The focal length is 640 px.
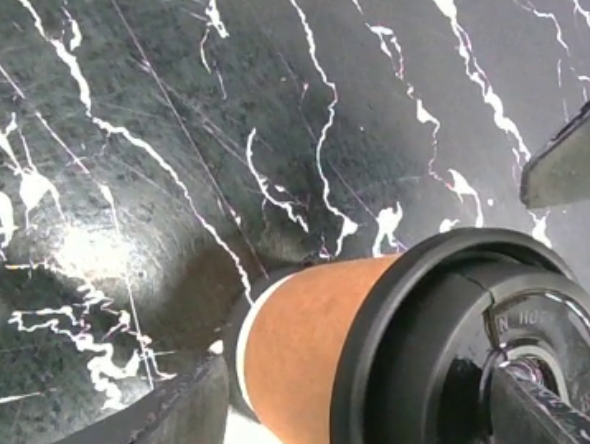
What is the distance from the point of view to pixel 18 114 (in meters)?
0.194

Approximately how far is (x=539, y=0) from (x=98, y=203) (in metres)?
0.217

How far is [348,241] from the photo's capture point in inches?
9.60

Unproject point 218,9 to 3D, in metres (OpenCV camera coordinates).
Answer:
(-0.024, -0.069, 0.223)

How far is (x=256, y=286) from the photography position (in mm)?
226

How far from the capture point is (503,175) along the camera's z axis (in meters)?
0.283

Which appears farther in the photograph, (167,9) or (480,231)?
(167,9)

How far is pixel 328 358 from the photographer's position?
15.1cm

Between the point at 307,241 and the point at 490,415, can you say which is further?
the point at 307,241

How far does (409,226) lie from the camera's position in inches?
10.14

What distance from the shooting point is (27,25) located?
19.6 cm

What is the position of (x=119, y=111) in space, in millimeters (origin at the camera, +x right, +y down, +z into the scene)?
(-53, -33, 207)

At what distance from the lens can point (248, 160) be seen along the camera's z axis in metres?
0.226

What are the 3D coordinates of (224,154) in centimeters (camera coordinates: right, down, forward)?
(-2.3, -2.2, 22.2)

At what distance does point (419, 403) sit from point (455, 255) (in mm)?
39

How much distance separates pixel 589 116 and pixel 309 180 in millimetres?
102

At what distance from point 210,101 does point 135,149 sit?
30 mm

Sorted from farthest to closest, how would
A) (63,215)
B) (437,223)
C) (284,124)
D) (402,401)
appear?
(437,223) > (284,124) > (63,215) > (402,401)

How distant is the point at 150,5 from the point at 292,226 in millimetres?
83

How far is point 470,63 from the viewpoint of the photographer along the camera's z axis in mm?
274

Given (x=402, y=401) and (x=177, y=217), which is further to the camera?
(x=177, y=217)

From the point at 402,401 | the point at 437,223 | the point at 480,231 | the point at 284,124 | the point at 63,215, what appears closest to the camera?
the point at 402,401
